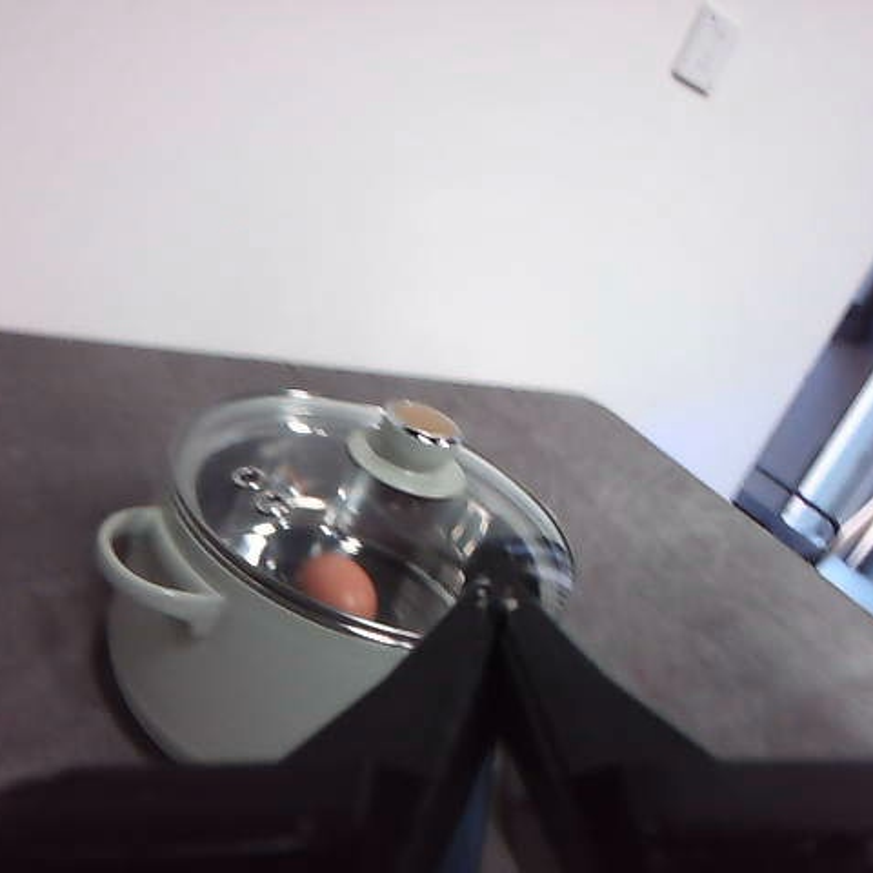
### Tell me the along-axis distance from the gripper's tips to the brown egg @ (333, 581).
0.299 m

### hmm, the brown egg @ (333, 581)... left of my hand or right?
left

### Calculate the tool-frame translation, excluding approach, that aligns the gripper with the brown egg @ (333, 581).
0.093 m left, 0.170 m down

